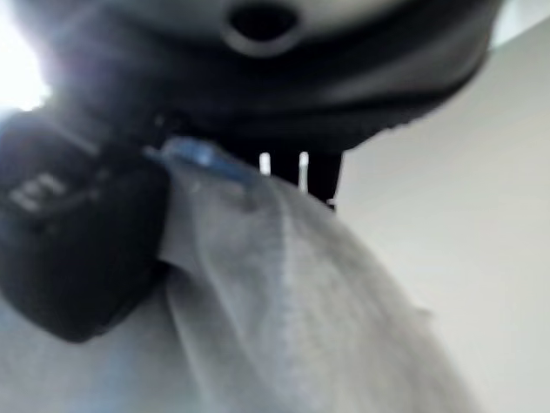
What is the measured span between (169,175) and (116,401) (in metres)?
0.062

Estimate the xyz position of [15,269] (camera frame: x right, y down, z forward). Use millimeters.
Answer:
(-54, 13, 54)

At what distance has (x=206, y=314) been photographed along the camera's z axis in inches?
2.74

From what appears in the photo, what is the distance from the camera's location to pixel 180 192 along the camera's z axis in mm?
70

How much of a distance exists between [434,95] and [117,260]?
83 mm

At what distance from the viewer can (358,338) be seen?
2.84 inches

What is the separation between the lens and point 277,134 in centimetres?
7.0

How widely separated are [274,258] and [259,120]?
3.4 cm

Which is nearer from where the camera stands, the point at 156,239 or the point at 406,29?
the point at 406,29

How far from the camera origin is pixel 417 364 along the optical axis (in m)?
0.080

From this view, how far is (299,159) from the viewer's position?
0.100m

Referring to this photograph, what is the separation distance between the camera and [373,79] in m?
0.054

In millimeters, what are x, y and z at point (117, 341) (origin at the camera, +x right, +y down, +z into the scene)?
(-44, 38, 72)

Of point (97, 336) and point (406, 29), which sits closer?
point (406, 29)

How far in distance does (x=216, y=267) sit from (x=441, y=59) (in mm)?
67

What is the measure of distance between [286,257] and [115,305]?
44 mm

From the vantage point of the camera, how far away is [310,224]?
7.7 centimetres

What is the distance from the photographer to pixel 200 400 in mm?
66

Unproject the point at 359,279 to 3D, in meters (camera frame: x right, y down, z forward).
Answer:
(0.025, 0.022, 0.078)

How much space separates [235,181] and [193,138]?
1.7cm
